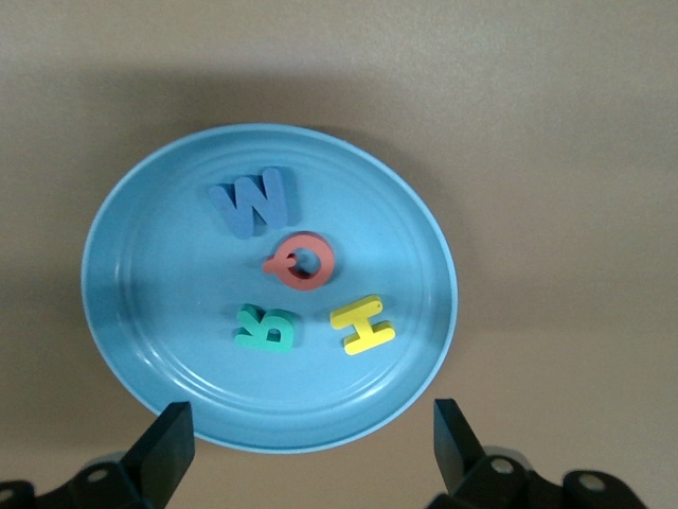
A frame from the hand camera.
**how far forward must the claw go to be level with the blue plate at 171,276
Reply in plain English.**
The axial distance from the jaws to the blue plate at 171,276 is 0.073m.

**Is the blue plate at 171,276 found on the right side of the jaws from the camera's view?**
no

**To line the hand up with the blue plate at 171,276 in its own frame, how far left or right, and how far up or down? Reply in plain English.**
The in-plane displacement from the gripper axis to the blue plate at 171,276 amounts to 0.085m to the left and 0.040m up.

